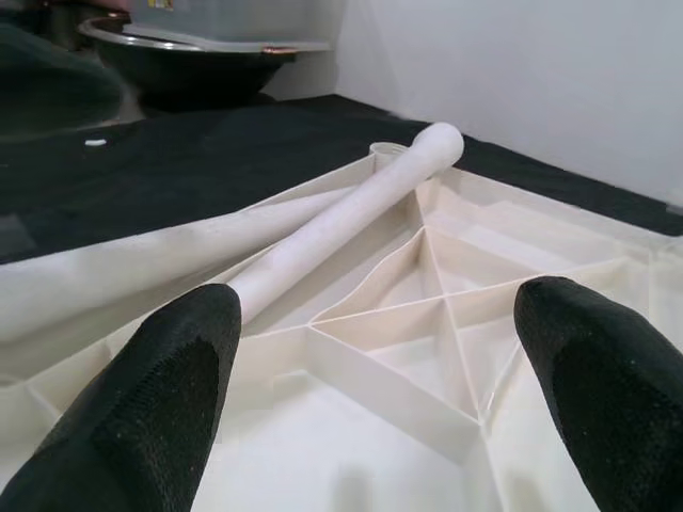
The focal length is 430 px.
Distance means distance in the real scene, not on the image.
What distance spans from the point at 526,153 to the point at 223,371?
66.4 centimetres

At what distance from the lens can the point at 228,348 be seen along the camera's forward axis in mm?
91

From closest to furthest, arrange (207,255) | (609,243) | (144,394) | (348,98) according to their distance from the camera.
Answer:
(144,394) → (207,255) → (609,243) → (348,98)

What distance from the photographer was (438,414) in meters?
0.19

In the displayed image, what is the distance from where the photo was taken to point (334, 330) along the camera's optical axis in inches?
9.09

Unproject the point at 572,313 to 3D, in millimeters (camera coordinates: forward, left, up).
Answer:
(80, -42, -11)

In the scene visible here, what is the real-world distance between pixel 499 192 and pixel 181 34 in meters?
0.54

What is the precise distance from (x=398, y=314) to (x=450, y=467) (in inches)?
3.19

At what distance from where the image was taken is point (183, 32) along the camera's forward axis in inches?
25.31

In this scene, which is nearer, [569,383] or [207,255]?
[569,383]

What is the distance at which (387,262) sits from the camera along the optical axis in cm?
27.9

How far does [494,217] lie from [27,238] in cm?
37.2

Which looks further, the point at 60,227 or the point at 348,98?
the point at 348,98

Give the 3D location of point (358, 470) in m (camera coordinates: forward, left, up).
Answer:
(0.187, -0.007, -0.094)

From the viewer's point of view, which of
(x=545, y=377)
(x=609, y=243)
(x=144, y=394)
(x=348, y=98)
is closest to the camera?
(x=144, y=394)

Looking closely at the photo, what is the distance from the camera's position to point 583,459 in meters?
0.08

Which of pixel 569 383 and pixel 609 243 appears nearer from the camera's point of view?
pixel 569 383

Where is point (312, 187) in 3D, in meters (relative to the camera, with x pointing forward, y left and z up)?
(0.349, 0.025, 0.053)

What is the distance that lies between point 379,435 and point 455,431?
3.7 centimetres

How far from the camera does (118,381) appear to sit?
63 mm

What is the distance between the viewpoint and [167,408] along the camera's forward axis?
6.5 centimetres

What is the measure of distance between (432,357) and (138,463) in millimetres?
201

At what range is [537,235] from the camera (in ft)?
1.20
